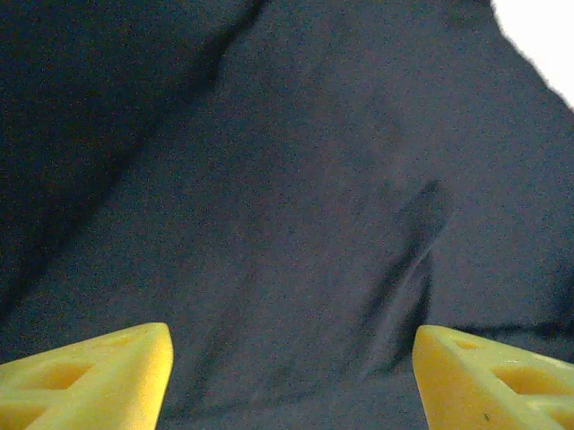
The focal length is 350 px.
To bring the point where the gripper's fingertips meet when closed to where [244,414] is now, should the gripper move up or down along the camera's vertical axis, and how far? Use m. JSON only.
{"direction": "down", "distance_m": 0.062}

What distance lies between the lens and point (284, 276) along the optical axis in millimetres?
178

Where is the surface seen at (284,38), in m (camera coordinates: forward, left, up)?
(0.173, 0.001, 0.087)

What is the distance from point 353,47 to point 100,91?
0.139 m

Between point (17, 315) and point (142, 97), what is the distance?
0.294 ft

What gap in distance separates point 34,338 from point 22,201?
0.156 feet

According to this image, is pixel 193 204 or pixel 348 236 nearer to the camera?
pixel 193 204

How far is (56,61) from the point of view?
0.119 metres

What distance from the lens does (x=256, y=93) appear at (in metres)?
0.165

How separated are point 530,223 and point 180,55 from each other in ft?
1.207

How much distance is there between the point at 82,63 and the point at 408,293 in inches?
8.74

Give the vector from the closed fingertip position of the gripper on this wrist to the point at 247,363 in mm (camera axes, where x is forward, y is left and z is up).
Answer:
(74, 20, -37)

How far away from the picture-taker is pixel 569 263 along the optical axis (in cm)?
42.4

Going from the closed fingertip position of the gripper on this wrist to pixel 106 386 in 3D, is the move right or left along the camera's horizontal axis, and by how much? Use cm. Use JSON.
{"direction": "left", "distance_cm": 3.5}

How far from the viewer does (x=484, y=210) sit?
0.975 feet

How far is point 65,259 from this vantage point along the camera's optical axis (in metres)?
0.124

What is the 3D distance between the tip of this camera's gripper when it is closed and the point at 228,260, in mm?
72

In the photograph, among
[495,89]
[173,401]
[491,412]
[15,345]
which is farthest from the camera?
[495,89]

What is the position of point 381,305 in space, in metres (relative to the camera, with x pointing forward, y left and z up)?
(0.221, -0.060, -0.058)

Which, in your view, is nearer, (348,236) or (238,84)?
(238,84)

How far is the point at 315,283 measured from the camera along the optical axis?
0.191 meters

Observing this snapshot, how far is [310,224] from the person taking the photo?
0.611 ft

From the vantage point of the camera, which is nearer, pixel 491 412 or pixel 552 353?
pixel 491 412

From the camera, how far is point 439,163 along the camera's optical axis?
0.837 ft

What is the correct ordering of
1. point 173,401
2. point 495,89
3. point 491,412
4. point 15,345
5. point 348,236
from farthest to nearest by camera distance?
point 495,89 → point 348,236 → point 173,401 → point 15,345 → point 491,412

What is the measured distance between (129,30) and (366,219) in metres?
0.154

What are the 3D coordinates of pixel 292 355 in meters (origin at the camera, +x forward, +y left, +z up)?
(0.182, -0.003, -0.074)
